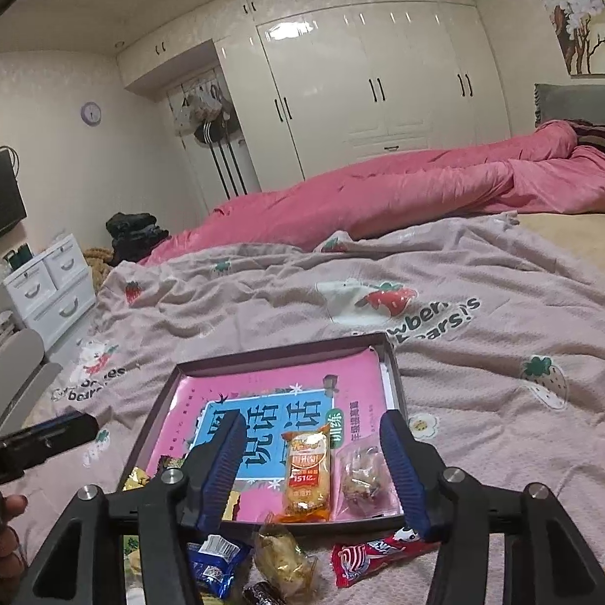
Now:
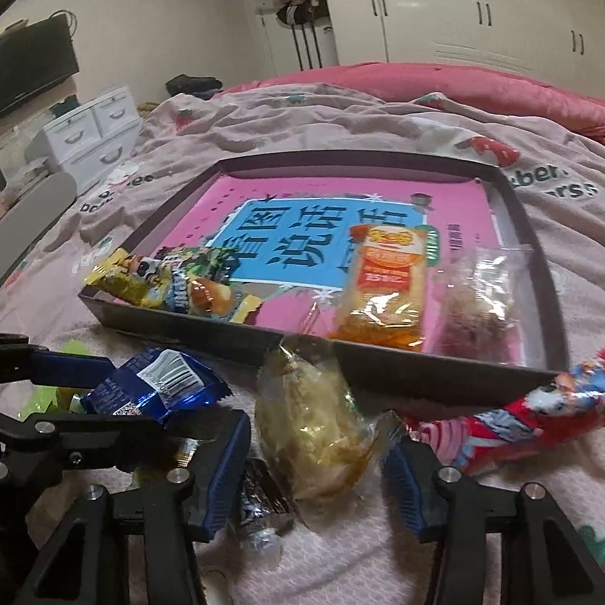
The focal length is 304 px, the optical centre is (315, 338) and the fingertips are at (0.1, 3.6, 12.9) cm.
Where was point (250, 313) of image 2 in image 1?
[234, 506]
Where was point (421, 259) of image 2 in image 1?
[326, 455]
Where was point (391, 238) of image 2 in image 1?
[306, 445]
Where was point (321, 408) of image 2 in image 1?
[285, 557]
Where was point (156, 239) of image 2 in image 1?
[150, 446]
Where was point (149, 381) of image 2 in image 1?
[211, 553]
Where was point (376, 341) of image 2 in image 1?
[305, 517]
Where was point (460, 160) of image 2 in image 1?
[355, 336]
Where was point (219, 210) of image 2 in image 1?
[189, 413]
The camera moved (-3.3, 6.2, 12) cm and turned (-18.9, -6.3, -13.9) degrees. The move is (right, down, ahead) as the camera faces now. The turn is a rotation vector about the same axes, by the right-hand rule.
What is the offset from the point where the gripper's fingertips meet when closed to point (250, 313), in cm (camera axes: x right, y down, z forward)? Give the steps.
In image 1: (234, 506)
Lens distortion: too large to triangulate
Depth by eye ~ 16.4 cm
Right of the camera = (x - centre x) * depth / focal length = (250 - 315) * 16.4 / 304 = -3.5 cm
Down from the camera = (y - centre y) * depth / focal length = (313 - 338) * 16.4 / 304 = -1.3 cm
Offset = (right, down, depth) - fingertips = (-3.5, -1.3, 16.4) - (0.1, 3.6, 12.9) = (-3.6, -4.9, 3.5) cm
Between the fingers? no
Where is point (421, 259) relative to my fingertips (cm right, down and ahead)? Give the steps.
In image 1: (326, 455)
Lens distortion: too large to triangulate
Depth by eye ~ 14.9 cm
Right of the camera ~ 5.6 cm
Down from the camera ~ -4.1 cm
Offset = (right, down, depth) - fingertips = (5.6, -4.1, 14.9) - (0.1, 3.6, 12.9) = (5.5, -7.7, 2.0) cm
Between the fingers? no
